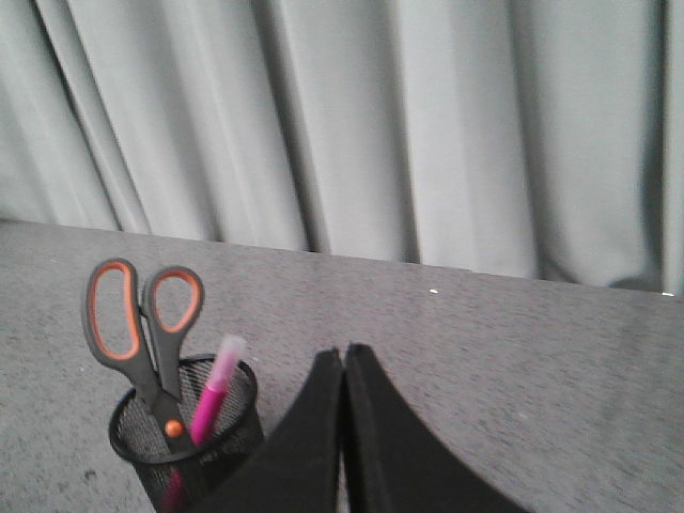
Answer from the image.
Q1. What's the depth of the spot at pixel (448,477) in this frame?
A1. 6.6 centimeters

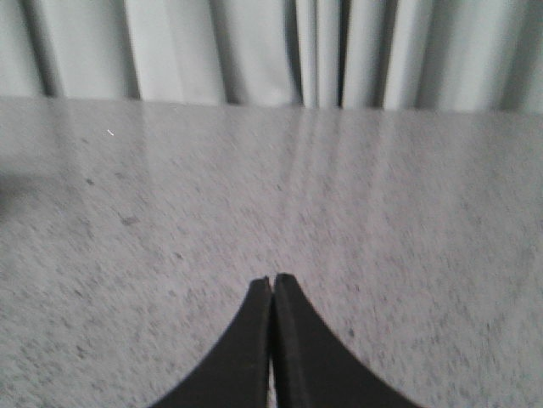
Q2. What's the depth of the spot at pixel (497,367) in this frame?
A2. 20.7 centimeters

